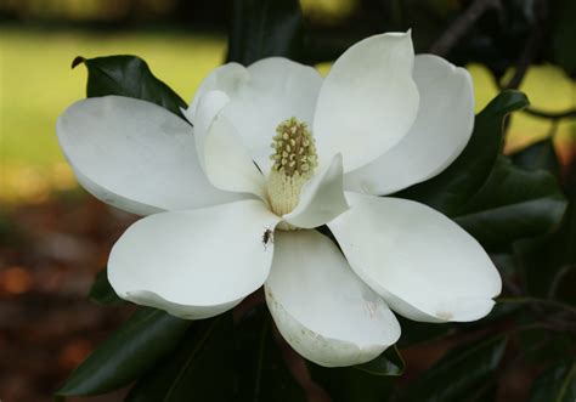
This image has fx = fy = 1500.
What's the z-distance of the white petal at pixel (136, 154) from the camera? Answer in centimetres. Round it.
73
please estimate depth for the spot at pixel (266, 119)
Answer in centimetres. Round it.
77
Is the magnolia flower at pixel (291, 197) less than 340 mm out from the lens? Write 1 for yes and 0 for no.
0
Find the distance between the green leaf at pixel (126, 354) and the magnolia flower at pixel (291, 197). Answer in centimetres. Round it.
12
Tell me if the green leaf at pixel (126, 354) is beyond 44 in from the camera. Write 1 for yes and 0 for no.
0
